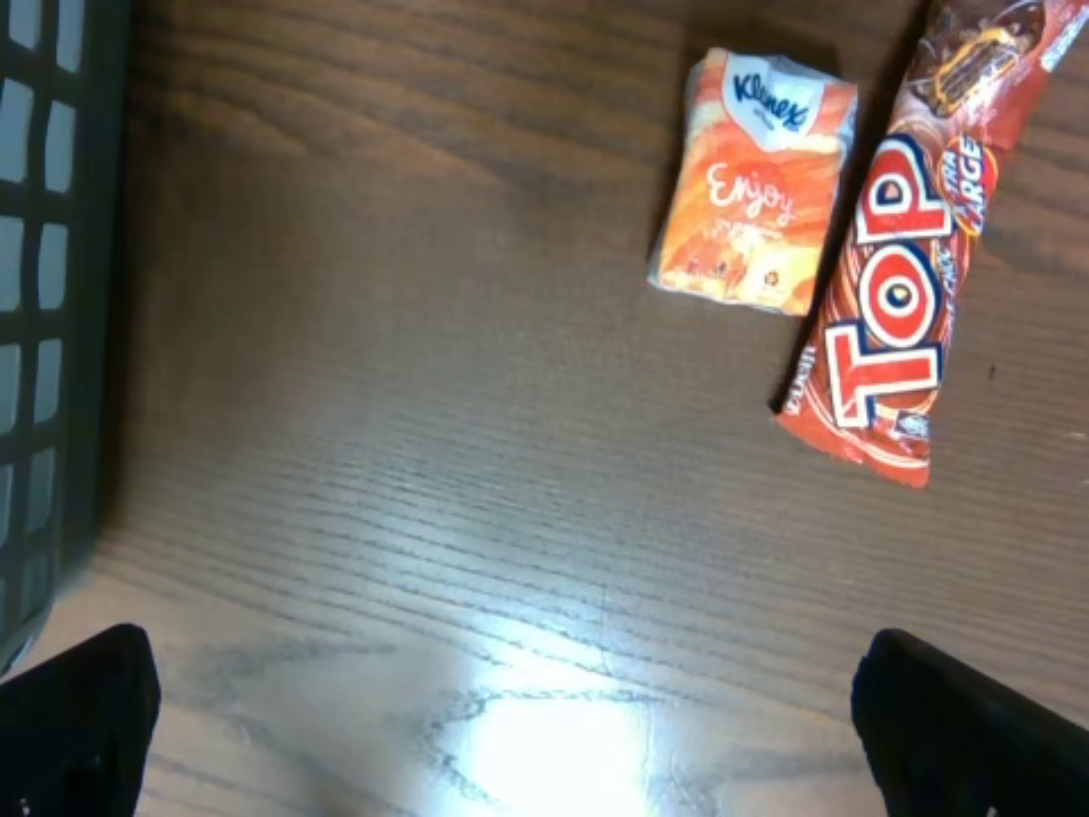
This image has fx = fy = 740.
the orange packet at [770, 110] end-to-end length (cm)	7.7
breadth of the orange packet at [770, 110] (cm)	4.9
